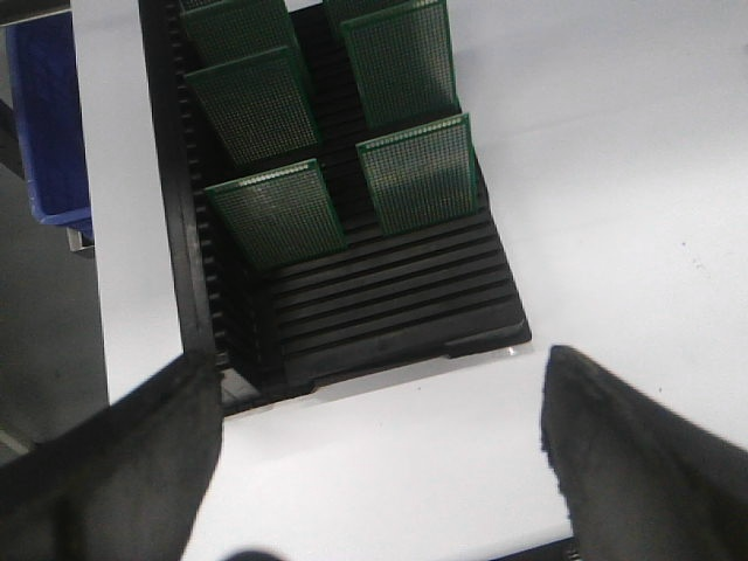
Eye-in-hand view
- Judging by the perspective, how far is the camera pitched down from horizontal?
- 74°
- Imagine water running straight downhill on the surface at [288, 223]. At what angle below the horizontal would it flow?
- 71°
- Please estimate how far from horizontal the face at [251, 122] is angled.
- 74°
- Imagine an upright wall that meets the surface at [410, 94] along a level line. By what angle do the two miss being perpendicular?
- 70°
